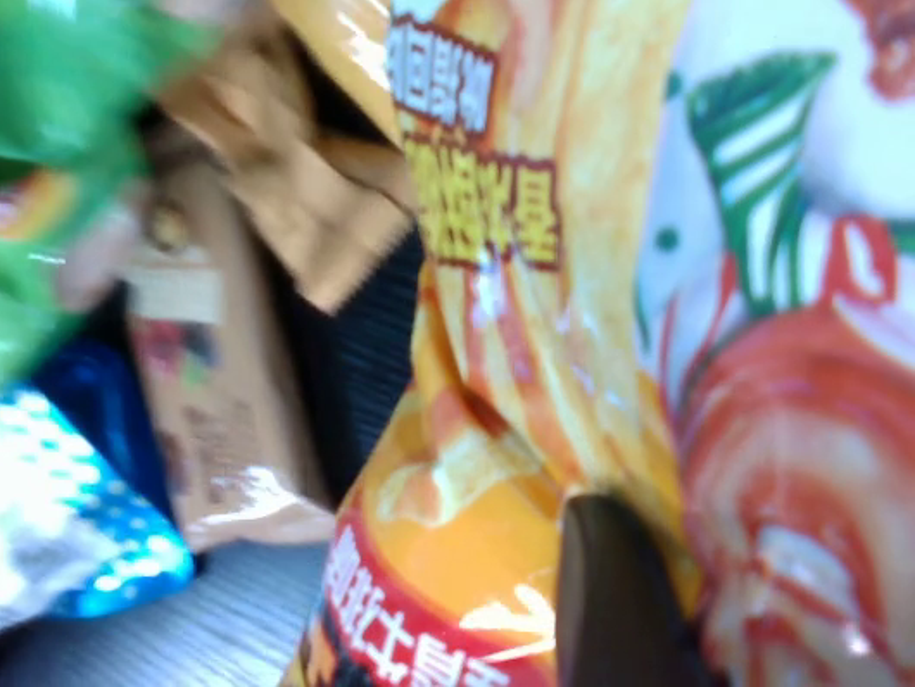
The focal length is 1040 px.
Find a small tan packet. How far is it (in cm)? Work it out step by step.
Position in the image: (211, 349)
Edges: (162, 182), (262, 541)
Apparent span = sqrt((262 - 162)^2 + (541 - 182)^2) = 373 px
True span: about 11.6 cm
Distance from the camera = focal length * true span / apparent span = 1040 * 11.6 / 373 = 32.3 cm
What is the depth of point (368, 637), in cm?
13.0
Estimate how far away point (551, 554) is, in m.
0.112
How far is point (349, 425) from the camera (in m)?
0.318
